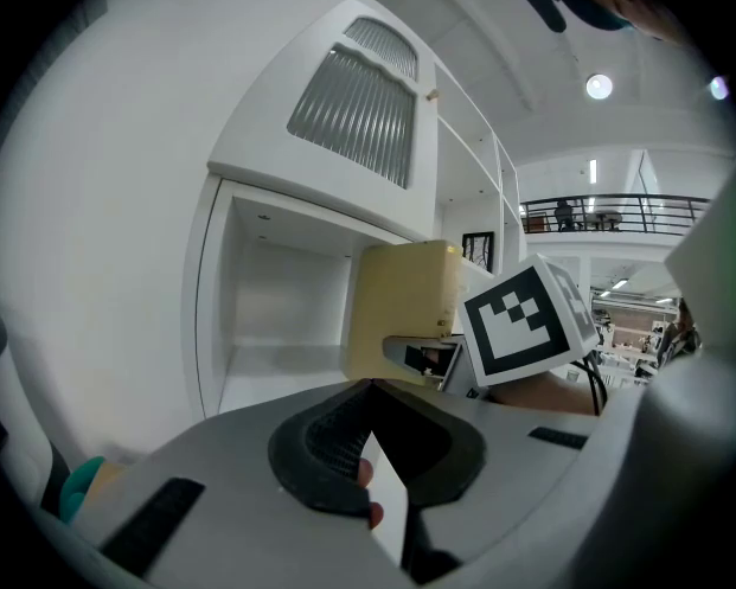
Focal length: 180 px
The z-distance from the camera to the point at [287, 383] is 0.245 metres.
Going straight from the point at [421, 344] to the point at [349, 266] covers 0.342 metres.
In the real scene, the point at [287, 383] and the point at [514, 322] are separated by 0.288 metres, point to point.
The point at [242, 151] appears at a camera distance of 0.121 metres.
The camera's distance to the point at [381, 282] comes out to 0.244 metres.
